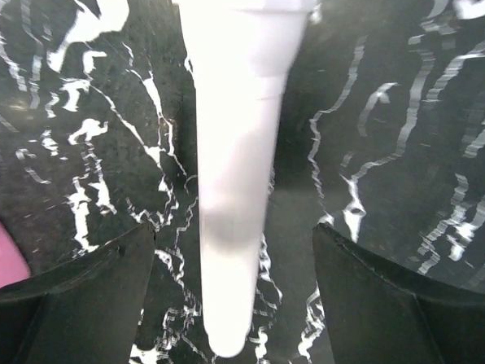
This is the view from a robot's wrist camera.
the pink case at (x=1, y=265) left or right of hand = left
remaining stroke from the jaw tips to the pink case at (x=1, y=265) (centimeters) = 0.8
